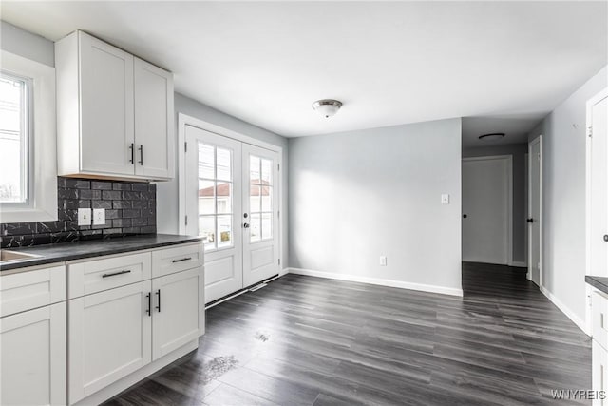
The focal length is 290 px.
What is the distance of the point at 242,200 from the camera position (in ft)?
12.4

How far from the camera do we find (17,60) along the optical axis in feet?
5.78

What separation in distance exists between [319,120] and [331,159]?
0.85 metres

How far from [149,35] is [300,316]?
106 inches

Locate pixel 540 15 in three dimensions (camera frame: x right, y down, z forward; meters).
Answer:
(1.38, -1.09, 1.67)

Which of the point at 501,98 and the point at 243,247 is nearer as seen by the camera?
the point at 501,98

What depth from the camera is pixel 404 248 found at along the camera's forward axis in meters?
3.97

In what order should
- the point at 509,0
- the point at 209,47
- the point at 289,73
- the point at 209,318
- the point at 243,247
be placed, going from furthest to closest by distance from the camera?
the point at 243,247, the point at 209,318, the point at 289,73, the point at 209,47, the point at 509,0

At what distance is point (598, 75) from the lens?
7.87ft

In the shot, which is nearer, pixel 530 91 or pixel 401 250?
pixel 530 91

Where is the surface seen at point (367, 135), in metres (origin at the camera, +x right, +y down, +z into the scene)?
(0.93, -0.99, 4.22)

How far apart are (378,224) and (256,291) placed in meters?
1.94

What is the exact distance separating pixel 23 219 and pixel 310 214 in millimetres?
3416

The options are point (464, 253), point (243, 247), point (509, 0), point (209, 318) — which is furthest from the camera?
point (464, 253)

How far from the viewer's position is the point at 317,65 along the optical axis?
2270mm

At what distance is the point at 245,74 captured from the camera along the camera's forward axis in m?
2.43

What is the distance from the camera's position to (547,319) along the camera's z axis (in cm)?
290

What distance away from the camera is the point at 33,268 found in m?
1.37

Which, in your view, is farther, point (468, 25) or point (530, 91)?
point (530, 91)

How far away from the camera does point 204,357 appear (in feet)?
7.13

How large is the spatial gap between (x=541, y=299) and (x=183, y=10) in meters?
4.59

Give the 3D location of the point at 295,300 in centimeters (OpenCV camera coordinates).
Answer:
(-10, 117, 344)

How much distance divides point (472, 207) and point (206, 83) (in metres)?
5.46
